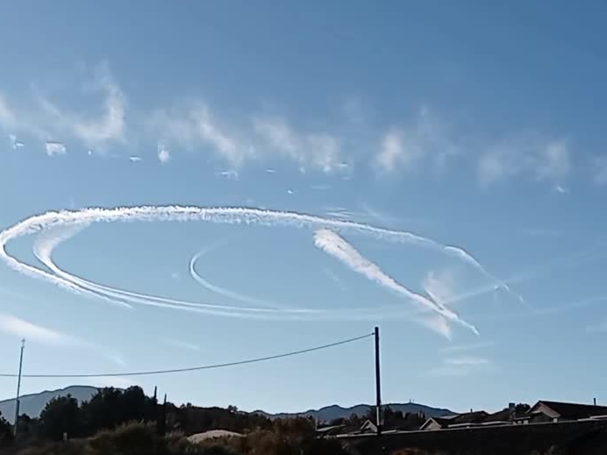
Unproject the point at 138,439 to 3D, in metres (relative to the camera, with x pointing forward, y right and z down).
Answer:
(38.43, -5.81, 7.49)

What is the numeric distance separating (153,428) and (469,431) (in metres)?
15.8

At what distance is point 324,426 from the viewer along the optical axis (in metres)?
75.0

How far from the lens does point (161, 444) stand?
127ft

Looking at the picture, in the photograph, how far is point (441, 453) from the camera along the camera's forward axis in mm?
36872

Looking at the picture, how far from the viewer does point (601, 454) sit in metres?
40.6

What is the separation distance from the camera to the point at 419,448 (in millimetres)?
48698

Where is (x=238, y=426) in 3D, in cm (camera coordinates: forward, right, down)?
(7790, -467, 1430)

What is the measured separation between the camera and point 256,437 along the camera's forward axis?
38.5 meters

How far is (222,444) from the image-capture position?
135 feet

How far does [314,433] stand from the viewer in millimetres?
37070

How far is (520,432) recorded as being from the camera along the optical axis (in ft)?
152

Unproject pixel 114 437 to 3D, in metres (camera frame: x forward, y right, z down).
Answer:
(38.12, -6.59, 7.36)
